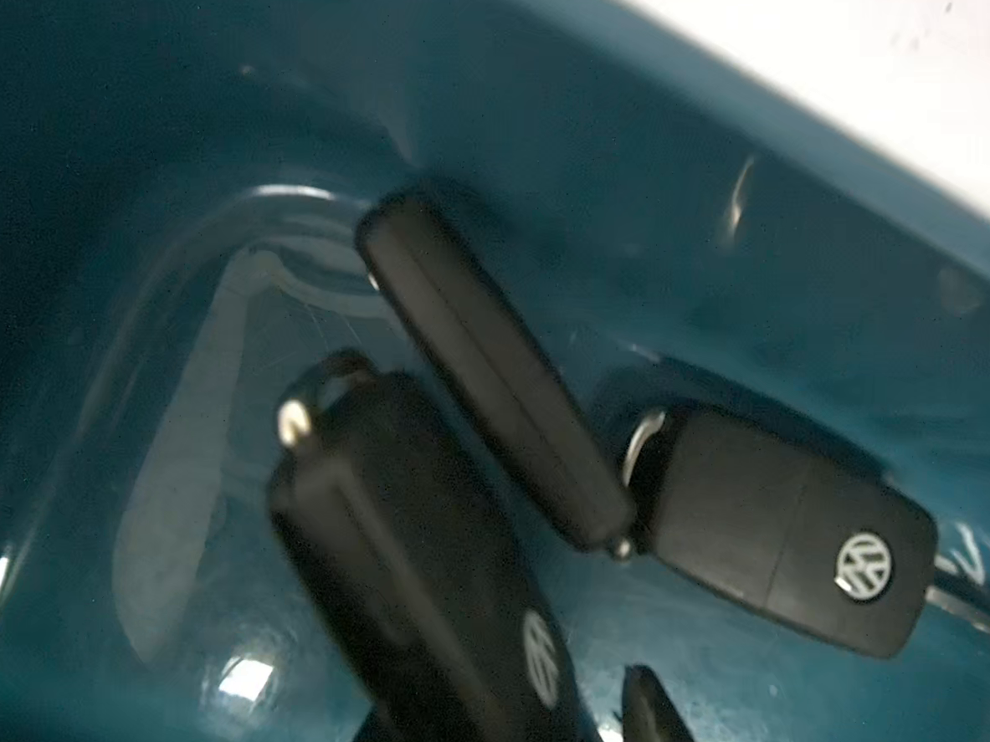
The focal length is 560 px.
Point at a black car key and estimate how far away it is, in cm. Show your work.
Location: (800, 539)
Endpoints: (626, 459), (925, 597)
Apparent size = √((925 - 626)² + (597 - 459)²) = 329 px
Actual size ≈ 6.2 cm
Depth = focal length × actual size / apparent size = 560 × 6.2 / 329 = 10.6 cm
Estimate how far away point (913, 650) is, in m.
0.128
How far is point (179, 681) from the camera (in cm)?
10.9
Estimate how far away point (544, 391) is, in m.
0.088
